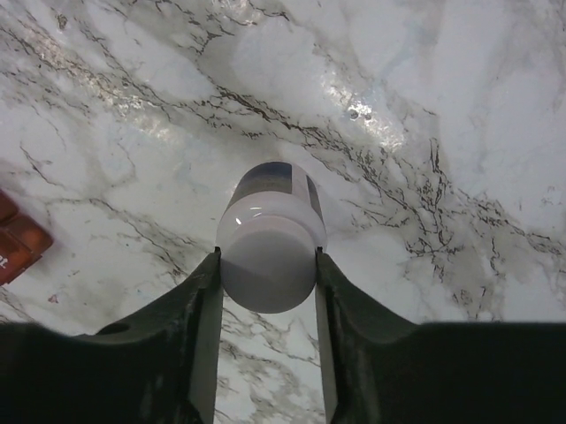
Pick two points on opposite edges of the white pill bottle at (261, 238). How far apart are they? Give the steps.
True size ≈ 4.5 cm
Edge pixels: (217, 244), (324, 231)
Size in the image = sqrt((324 - 217)^2 + (244 - 231)^2) = 108 px
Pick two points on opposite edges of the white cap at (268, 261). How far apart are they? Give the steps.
True size ≈ 4.0 cm
Edge pixels: (268, 215), (268, 313)
Size in the image = 313 - 215 = 98 px
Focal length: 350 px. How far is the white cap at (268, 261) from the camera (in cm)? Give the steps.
Distance = focal length * true size / size in the image = 350 * 4.0 / 98 = 14.3 cm
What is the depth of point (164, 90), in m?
0.194
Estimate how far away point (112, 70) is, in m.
0.190
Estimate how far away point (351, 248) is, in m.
0.229
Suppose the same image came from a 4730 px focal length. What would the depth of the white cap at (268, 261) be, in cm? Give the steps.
Distance = focal length * true size / size in the image = 4730 * 4.0 / 98 = 193.1 cm
